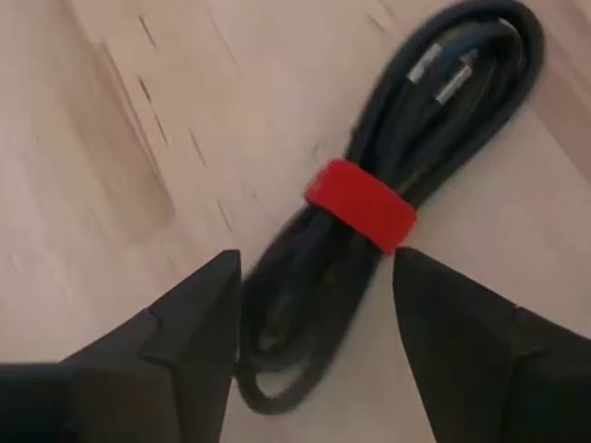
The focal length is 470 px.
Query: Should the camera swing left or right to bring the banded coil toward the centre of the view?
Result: Right
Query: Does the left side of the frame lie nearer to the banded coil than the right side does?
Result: No
